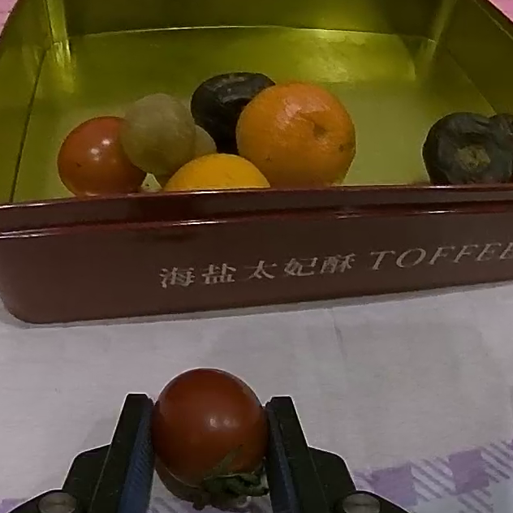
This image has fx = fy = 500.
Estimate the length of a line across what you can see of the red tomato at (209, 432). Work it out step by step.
True size ~ 2.5 cm
Edges: (193, 369), (220, 474)
Size in pixels = sqrt((220 - 193)**2 + (474 - 369)**2) = 108 px
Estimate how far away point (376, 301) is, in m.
0.157
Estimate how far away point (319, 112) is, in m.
0.155
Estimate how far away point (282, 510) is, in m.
0.087
